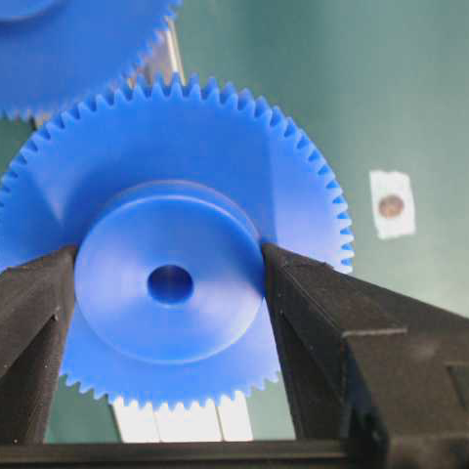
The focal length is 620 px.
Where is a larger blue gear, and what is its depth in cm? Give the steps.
Pixel: (146, 334)
Edge pixels: (76, 106), (274, 377)
Size in pixels = sqrt((274 - 76)**2 + (377 - 106)**2) = 336 px
Actual size ~ 8.9 cm
Distance = focal length * actual size / size in pixels = 620 * 8.9 / 336 = 16.4 cm
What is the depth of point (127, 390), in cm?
17.1
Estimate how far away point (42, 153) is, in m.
0.160
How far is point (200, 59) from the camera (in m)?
0.264
